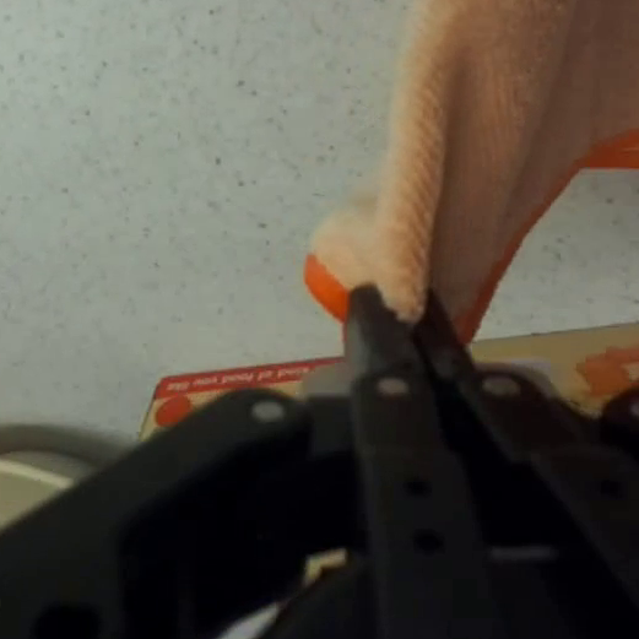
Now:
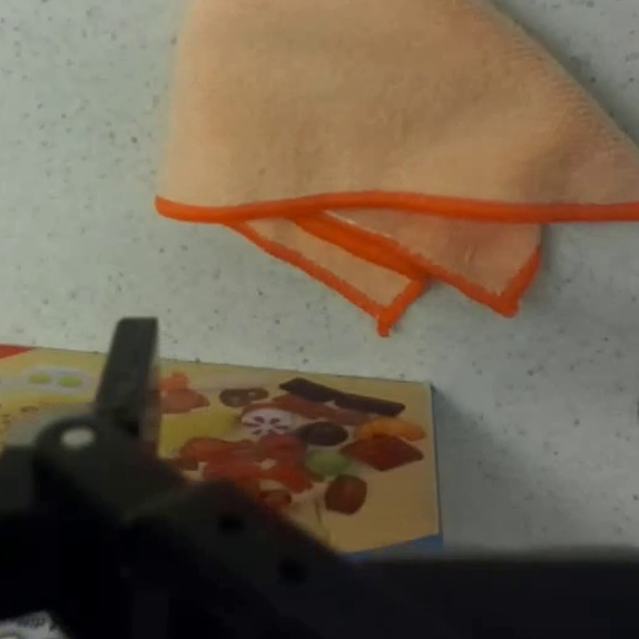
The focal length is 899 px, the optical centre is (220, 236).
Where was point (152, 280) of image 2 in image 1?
[601, 237]
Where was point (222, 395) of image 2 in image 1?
out of view
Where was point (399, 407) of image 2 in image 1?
out of view
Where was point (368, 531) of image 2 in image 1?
out of view
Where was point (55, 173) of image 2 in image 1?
hidden
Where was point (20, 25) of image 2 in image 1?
out of view
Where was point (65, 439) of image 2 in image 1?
on the gripper
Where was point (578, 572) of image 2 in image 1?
on the gripper
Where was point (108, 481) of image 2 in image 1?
on the gripper
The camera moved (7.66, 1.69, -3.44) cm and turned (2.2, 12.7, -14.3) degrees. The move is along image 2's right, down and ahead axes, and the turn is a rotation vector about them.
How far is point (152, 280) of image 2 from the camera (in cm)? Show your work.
Same point in image 1: (601, 237)
Lens distortion: small
Corrected for the turn = (601, 237) rotated by (-2.2, -12.7, 14.3) degrees = (370, 335)
Parallax in x = 370 - 152 = 218 px
Pixels from centre = 370 - 220 = 150 px
Depth = (focal length × move right - pixels from centre × move ahead) / parallax = (899 × 7.66 - 150 × (-3.44)) / 218 = (6886.34 - (-516)) / 218 = 7402.34 / 218 = 34.0 cm
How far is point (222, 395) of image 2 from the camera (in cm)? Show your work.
Same point in image 1: out of view, so can't triangulate
Estimated depth ≈ 33.8 cm
